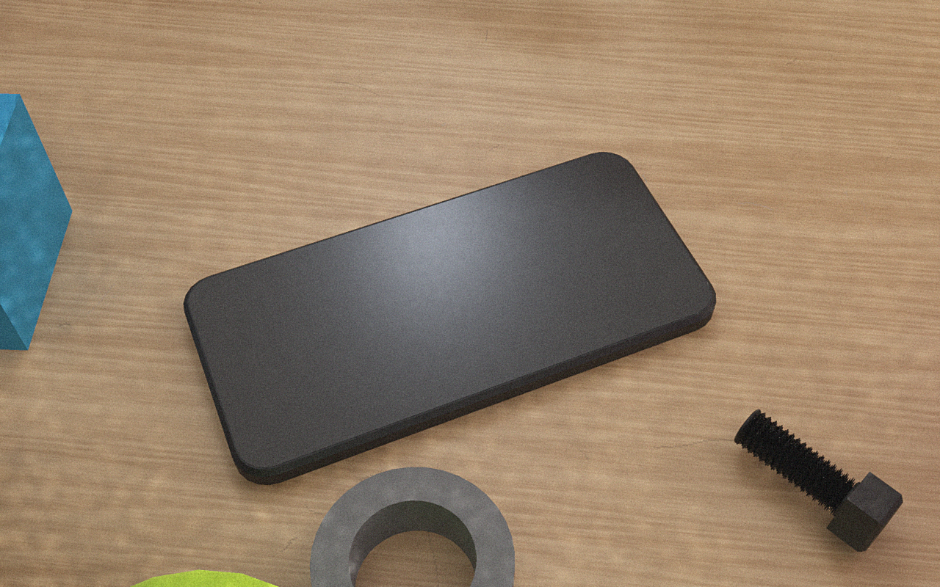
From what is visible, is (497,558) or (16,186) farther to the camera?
(16,186)

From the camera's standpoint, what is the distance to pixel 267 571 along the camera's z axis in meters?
0.305

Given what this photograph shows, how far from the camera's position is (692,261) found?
0.354m

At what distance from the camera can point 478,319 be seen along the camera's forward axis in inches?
13.45

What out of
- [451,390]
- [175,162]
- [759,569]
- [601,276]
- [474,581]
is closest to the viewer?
[474,581]

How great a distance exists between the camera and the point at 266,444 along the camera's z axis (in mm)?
318

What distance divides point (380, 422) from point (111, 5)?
215 millimetres

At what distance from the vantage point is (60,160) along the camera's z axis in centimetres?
39.0

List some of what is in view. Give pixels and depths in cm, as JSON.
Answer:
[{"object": "phone", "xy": [440, 313], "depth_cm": 34.3}]

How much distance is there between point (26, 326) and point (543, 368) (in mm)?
155

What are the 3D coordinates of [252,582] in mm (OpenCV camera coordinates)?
(-47, 62, 247)

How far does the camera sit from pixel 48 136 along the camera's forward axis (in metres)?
0.397

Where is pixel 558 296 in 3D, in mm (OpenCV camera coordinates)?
(27, 1, 346)

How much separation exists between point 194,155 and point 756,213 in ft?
0.620

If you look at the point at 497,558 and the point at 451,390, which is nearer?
the point at 497,558

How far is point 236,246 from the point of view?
0.369 metres

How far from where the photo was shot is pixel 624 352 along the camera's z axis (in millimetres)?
339

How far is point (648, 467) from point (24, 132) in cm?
20.5
